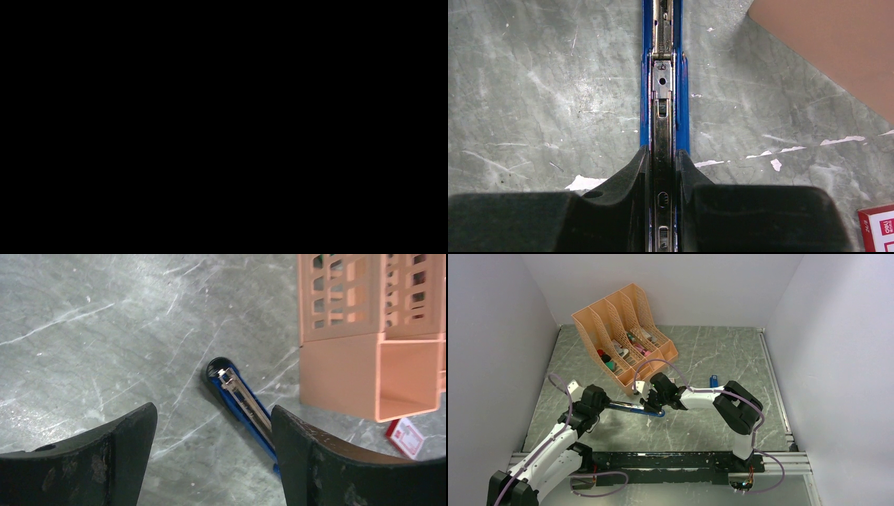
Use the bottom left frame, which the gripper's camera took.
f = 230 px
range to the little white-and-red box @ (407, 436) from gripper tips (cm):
32.5
